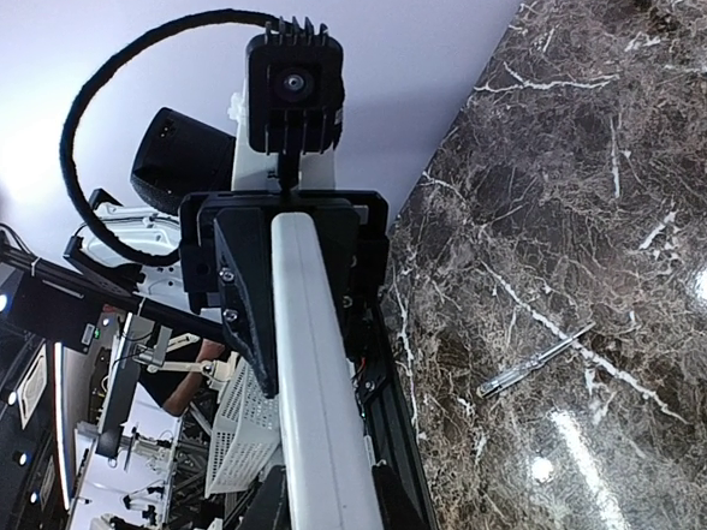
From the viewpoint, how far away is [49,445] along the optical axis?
4013mm

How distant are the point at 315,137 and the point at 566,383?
26.0 centimetres

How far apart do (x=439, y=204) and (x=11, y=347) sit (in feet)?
16.065

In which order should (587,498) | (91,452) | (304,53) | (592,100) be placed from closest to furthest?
(304,53), (587,498), (592,100), (91,452)

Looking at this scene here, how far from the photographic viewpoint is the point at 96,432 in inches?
114.51

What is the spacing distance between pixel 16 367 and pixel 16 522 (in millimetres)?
1982

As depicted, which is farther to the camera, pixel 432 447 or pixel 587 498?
pixel 432 447

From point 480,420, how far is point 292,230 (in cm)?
29.4

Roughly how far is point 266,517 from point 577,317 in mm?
301

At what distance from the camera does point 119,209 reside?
1.262ft

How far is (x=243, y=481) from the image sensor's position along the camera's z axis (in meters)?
0.837

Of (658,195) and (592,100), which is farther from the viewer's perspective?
(592,100)

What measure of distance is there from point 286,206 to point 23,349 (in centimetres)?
515.9

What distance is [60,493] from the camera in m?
3.743

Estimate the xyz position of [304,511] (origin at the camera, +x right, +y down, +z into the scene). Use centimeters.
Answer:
(-0.8, 4.2, 6.2)

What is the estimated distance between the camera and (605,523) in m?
0.200

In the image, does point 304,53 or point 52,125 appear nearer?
point 304,53

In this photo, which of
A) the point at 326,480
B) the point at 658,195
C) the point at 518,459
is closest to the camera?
the point at 326,480

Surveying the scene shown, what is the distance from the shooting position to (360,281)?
0.656ft

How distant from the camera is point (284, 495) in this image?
0.255 feet

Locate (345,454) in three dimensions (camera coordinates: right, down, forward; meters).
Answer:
(-0.001, 0.035, 0.071)

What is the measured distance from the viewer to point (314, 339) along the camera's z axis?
9.7cm

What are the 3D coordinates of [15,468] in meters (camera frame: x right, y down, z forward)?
(-3.916, 2.363, 3.237)
